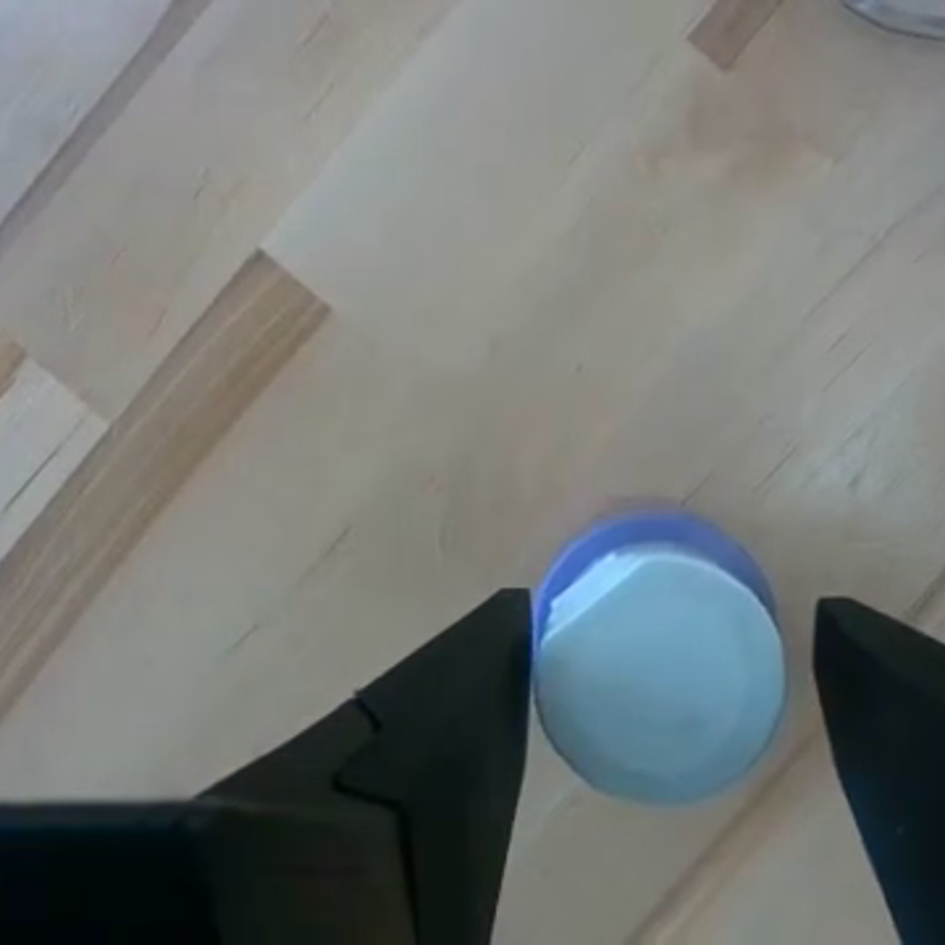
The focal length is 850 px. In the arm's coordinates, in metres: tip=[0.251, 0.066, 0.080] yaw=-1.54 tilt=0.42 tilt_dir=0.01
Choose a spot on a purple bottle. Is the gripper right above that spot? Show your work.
Purple bottle: at (654, 654)
Going straight down, the gripper lands at: (676, 629)
Error right in the picture ≈ -0.004 m
Error up in the picture ≈ -0.001 m
Picture right, in the arm's axes = (cos(yaw), sin(yaw)) = (cos(-1.54), sin(-1.54)) = (0.031, -1.000)
Picture up, in the arm's axes = (-sin(yaw), cos(yaw)) = (1.000, 0.031)
Move = error right × picture right + error up × picture up = -0.004 × (0.031, -1.000) + (-0.001) × (1.000, 0.031) = (-0.001, 0.004) m
Goal = tip + move = (0.251, 0.066) + (-0.001, 0.004) = (0.250, 0.070) m
Distance to move = √((-0.001)² + 0.004²) = 0.004 m
Lined up (within 0.02 m)? 0.004 < 0.02, so yes
